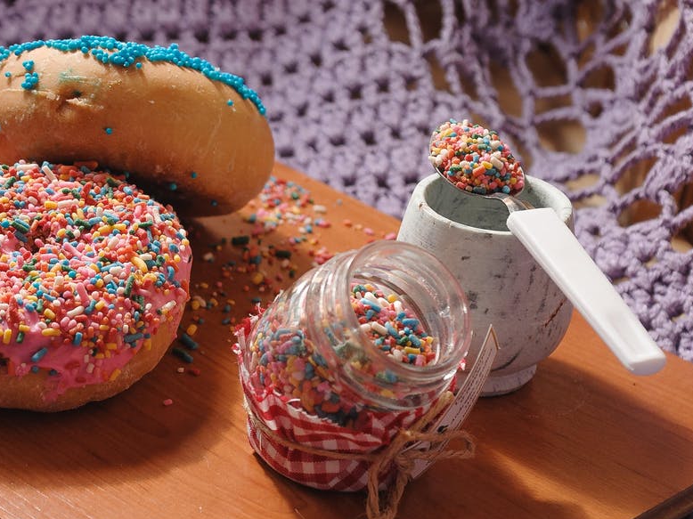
the paper tag on jar depth ... 16.0 inches
the doughnut golden crust at (33, 286) distance to camera ... 16.6 inches
the spot at pixel (155, 295) depth ... 17.2 inches
foreground pick, the spot at pixel (52, 430) vs the spot at pixel (256, 243) ... The spot at pixel (52, 430)
